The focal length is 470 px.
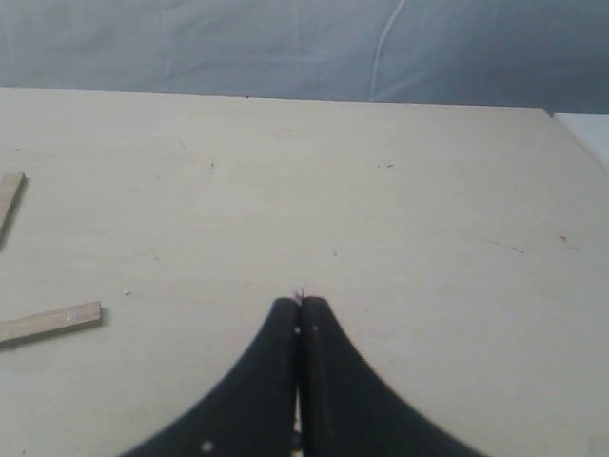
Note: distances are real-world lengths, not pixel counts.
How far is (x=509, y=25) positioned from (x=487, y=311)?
0.616 metres

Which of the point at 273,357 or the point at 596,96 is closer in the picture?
the point at 273,357

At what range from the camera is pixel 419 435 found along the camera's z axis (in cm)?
6.3

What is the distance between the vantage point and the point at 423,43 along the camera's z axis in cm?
81.0

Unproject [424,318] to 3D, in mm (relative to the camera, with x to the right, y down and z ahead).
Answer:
(91, 82, 353)

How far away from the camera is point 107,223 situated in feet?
1.381

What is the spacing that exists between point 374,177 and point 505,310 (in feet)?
0.658

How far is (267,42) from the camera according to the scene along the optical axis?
79.6 centimetres

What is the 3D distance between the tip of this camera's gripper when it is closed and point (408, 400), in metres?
0.209

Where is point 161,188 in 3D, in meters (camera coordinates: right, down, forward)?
(-0.142, -0.021, 0.469)

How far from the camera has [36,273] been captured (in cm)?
36.7

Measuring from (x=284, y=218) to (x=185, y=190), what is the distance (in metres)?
0.108

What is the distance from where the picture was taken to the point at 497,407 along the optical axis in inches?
11.73

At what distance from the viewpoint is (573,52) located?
82.1 centimetres

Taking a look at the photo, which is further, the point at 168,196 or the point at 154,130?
the point at 154,130

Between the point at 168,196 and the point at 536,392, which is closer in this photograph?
the point at 536,392

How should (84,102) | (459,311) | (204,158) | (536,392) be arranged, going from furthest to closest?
(84,102) > (204,158) > (459,311) > (536,392)

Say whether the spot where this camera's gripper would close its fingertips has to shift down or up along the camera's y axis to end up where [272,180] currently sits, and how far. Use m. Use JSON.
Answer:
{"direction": "up", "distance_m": 0.063}

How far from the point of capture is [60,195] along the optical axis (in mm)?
449

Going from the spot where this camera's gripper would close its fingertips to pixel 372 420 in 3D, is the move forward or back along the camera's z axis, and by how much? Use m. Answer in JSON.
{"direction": "back", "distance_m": 0.053}

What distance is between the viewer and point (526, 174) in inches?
21.15

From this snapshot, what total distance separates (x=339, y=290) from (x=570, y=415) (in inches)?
6.70

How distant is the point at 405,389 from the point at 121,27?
0.714m

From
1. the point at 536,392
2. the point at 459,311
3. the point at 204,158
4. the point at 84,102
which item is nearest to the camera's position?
the point at 536,392

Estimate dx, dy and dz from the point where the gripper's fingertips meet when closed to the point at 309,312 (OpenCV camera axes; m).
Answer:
(0.002, -0.009, -0.014)

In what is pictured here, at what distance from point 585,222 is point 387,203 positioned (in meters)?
0.195

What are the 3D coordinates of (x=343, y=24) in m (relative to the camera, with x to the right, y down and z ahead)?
(0.066, -0.310, 0.789)
